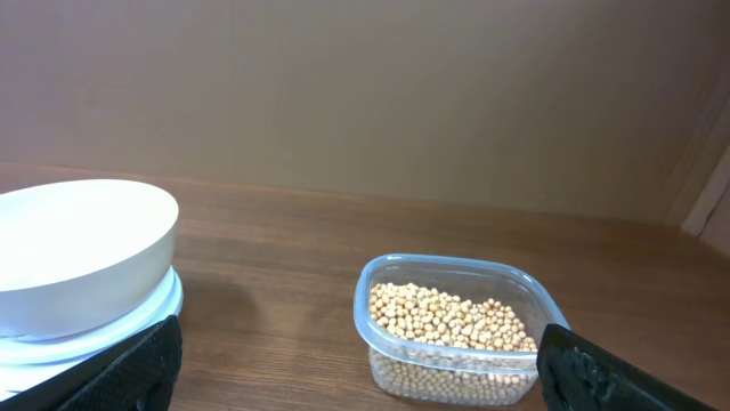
Q: Check the distance from my fingertips to the bowl near x=87, y=228.
A: 375 millimeters
